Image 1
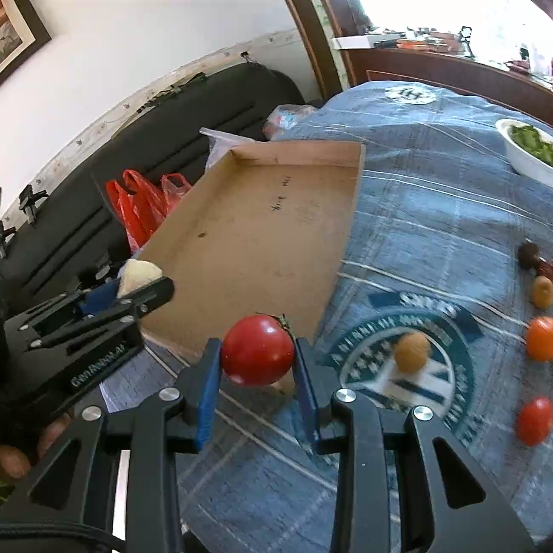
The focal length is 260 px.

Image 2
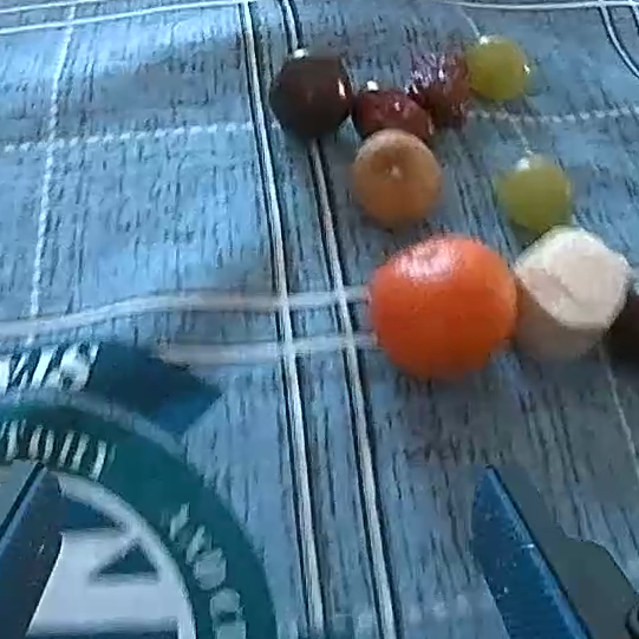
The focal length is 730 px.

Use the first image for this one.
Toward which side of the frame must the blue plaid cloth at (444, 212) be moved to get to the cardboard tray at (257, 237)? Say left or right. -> Left.
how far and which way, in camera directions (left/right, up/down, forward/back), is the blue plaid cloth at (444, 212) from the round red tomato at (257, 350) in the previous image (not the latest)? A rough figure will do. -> Right: 197 millimeters, up: 99 millimeters, forward: 114 millimeters.
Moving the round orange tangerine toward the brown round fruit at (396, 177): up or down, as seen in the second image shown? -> Up.
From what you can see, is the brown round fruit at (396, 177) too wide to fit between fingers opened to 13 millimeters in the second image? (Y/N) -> Y.
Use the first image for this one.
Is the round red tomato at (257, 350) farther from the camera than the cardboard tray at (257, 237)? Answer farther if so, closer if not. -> Closer.
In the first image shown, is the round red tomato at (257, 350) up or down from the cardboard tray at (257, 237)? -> Down.
